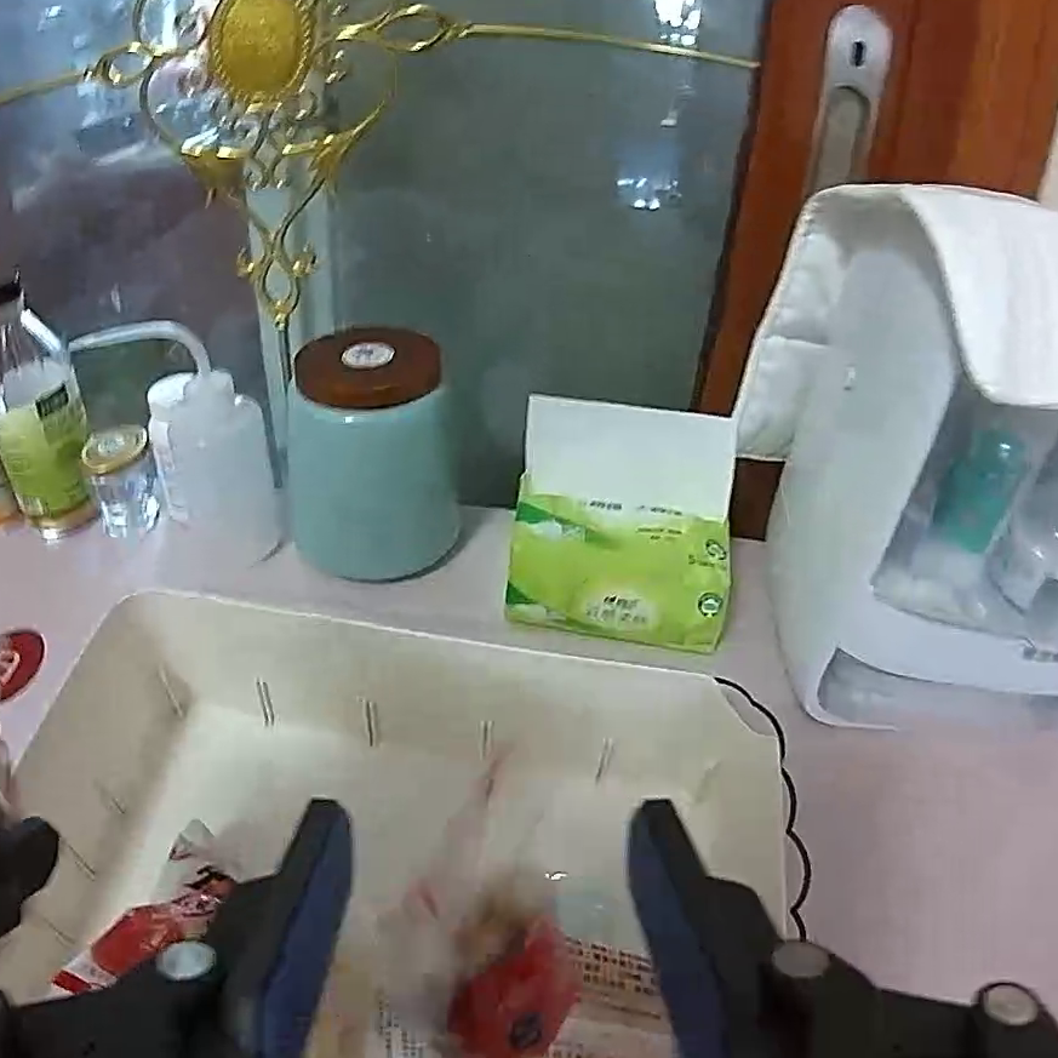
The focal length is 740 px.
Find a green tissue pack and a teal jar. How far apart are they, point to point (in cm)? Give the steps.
Green tissue pack: pixel (621, 573), depth ≈ 40.7 cm
Teal jar: pixel (375, 455), depth ≈ 40.3 cm
Gap across the image ≈ 15.2 cm
Depth gap = 40.7 − 40.3 = 0.4 cm
Straight-line distance = √(gap across the image² + depth gap²) = √(15.2² + 0.4²) = 15.2 cm
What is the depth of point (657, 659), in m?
0.429
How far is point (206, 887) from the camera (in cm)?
27.5
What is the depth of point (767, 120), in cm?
33.2
